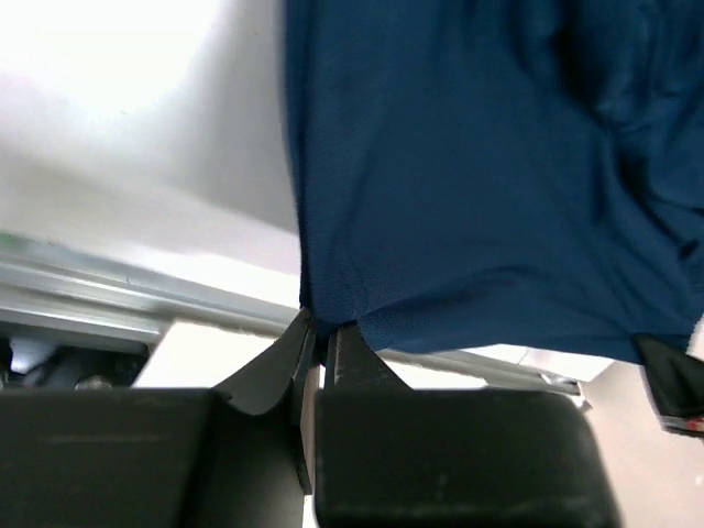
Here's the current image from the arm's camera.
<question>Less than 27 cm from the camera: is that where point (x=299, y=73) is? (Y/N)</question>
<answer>Y</answer>
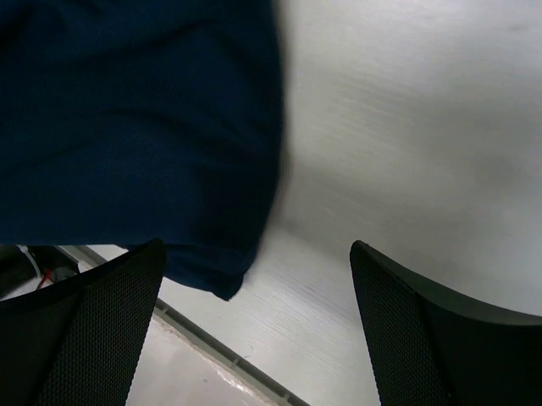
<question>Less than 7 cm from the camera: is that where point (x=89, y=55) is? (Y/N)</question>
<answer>N</answer>
